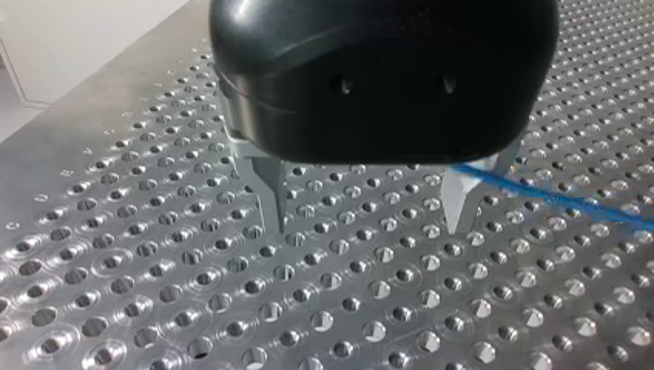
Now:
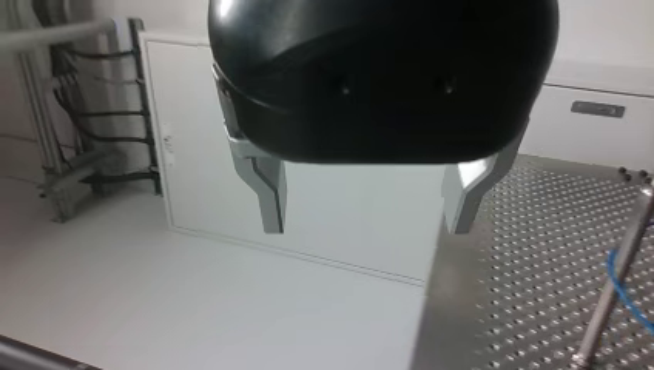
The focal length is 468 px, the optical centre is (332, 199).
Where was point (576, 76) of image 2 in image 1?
out of view
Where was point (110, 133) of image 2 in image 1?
out of view
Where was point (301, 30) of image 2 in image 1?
moved
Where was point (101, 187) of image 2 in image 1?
out of view
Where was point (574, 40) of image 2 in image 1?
out of view
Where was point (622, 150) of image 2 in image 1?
out of view
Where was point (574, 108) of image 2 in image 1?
out of view
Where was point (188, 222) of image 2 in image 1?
[42, 96]
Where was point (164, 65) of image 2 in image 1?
out of view
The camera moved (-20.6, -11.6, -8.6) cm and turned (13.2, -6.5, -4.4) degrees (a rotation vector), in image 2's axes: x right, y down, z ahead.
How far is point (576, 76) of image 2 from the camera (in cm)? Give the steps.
Match in image 1: out of view, so can't triangulate
Depth by eye ≈ 115.6 cm
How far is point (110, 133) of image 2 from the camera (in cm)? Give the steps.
Match in image 1: out of view, so can't triangulate
Depth by eye ≈ 188.8 cm
